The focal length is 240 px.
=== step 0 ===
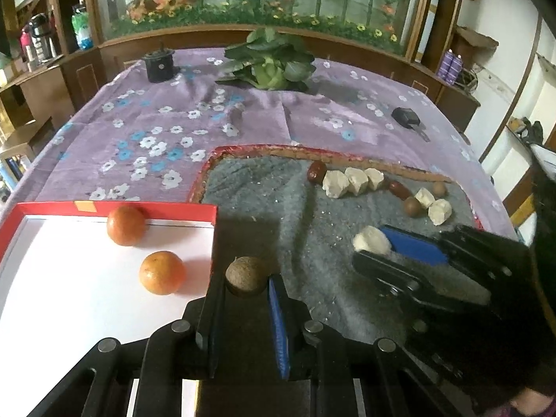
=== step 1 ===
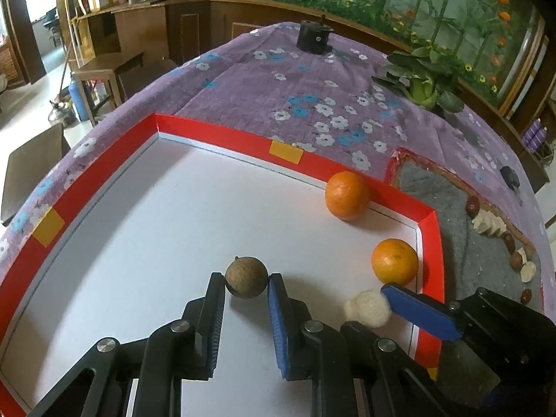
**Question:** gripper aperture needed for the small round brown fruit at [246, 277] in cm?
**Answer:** 2.1 cm.

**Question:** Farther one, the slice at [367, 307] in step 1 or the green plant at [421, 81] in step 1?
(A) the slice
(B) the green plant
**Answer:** B

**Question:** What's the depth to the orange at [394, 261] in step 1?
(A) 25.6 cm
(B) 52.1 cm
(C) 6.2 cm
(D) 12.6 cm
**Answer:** D

